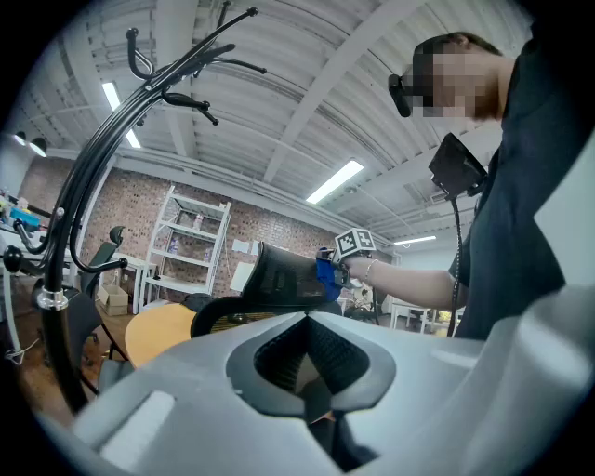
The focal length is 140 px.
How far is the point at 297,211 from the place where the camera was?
3.277 meters

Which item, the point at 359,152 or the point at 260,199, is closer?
the point at 359,152

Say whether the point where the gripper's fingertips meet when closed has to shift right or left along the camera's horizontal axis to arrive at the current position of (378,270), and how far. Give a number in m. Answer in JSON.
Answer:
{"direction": "right", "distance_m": 0.185}

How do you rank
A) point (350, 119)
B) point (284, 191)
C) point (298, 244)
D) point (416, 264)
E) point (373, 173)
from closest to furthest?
point (350, 119)
point (373, 173)
point (284, 191)
point (298, 244)
point (416, 264)

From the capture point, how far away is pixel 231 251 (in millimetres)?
2512

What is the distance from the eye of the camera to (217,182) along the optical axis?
2509 millimetres

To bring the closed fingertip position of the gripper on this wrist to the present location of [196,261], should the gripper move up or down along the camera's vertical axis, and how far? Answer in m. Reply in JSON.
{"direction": "down", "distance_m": 0.211}

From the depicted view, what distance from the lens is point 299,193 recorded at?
3172 mm

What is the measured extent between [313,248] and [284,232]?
0.834m

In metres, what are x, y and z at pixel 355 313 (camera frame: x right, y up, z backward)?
(1.164, -1.526, -2.734)

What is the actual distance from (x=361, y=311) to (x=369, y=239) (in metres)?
2.983

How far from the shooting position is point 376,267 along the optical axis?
0.329 metres

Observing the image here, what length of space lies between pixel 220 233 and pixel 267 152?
155.4cm

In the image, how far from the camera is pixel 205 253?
1858 millimetres

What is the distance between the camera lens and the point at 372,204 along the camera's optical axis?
2945 millimetres

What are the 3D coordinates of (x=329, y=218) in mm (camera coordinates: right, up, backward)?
(665, 565, -3254)

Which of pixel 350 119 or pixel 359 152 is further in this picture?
pixel 359 152

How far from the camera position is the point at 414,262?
4.035m

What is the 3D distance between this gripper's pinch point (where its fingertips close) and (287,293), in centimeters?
27.3

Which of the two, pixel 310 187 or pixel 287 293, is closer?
pixel 287 293

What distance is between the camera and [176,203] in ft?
6.846

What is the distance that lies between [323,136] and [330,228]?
230.7 cm

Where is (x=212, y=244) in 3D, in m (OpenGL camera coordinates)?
(-1.650, -0.022, -2.360)

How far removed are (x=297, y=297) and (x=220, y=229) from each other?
1.967 m

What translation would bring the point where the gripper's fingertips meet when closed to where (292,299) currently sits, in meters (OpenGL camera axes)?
(-0.033, -0.107, -0.270)

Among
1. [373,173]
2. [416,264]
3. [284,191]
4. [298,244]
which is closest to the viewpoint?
[373,173]

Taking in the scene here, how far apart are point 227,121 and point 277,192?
1.531 m
